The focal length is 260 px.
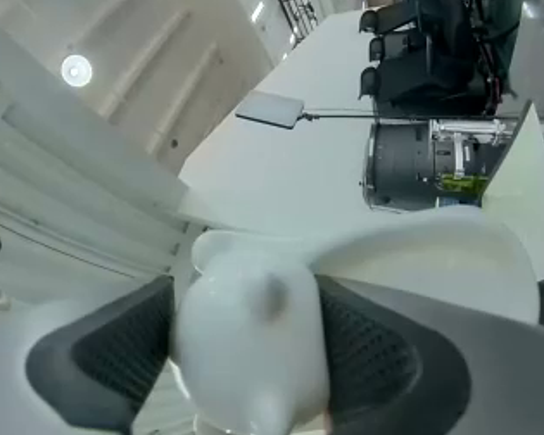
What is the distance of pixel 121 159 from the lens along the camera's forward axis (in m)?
1.62

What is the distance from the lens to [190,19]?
16.711ft

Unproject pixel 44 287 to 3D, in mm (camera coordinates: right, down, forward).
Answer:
(-1550, 587, 1461)

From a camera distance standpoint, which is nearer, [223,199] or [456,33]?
[456,33]

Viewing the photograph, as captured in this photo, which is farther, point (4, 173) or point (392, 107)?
point (392, 107)

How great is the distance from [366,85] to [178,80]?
5322 millimetres

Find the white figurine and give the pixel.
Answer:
(246,330)

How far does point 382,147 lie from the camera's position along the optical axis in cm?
174.9

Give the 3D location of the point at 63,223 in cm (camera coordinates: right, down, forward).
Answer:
(-144.6, 11.7, 151.7)

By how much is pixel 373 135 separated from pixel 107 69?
17.049 feet

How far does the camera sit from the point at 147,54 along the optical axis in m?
4.62

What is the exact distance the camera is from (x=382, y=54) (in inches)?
95.84

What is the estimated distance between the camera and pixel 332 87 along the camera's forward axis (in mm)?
2716

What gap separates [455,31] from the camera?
1.14 meters

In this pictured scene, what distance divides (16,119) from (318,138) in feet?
7.95

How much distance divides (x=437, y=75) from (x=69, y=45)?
18.236ft

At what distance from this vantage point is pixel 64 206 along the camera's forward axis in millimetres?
1503

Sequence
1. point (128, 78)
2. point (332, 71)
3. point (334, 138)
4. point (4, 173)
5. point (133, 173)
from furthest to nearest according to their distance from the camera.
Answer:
point (128, 78), point (332, 71), point (334, 138), point (133, 173), point (4, 173)
